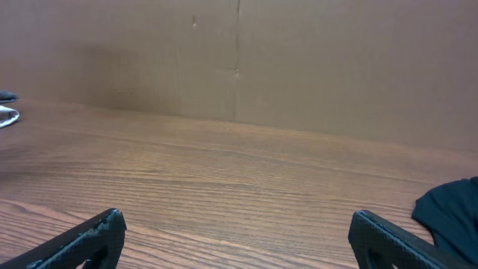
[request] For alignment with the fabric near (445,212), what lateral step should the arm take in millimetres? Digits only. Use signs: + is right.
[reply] 313
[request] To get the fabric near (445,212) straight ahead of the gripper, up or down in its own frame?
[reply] down
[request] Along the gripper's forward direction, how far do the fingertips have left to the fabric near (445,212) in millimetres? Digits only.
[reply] 211
